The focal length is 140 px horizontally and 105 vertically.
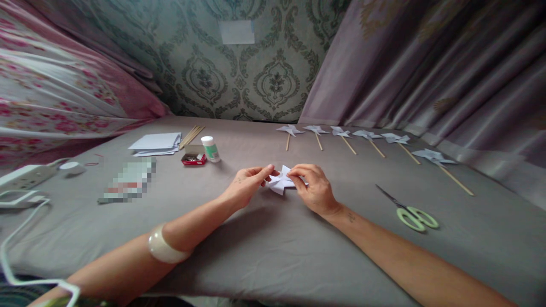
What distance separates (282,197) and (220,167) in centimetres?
20.4

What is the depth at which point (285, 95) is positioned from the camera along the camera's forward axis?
2.264 ft

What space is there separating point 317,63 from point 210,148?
644 mm

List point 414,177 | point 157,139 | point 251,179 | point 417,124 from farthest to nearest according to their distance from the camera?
1. point 417,124
2. point 157,139
3. point 414,177
4. point 251,179

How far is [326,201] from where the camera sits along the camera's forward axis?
0.763 feet

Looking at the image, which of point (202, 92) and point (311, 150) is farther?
point (202, 92)

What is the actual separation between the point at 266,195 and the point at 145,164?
0.346 m

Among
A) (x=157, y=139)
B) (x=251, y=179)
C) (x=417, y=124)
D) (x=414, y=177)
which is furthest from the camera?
(x=417, y=124)

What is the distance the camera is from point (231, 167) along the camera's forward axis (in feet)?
1.279

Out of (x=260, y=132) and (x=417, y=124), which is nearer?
(x=260, y=132)

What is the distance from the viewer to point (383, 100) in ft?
1.934

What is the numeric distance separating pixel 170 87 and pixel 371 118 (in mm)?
1041

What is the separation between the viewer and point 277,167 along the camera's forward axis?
1.293 ft

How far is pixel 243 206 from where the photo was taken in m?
0.242

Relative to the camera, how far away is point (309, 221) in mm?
261

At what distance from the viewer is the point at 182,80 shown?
2.210ft

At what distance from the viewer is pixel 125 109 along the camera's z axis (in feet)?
1.775

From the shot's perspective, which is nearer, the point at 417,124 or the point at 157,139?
the point at 157,139

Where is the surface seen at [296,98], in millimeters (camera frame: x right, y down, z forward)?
(142, -395, 698)

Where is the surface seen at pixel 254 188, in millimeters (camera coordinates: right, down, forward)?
(-25, 73, 240)

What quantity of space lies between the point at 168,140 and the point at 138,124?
280 mm

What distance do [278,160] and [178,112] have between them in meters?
0.814

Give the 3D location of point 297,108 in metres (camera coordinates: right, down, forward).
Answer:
(0.157, -0.349, 0.734)
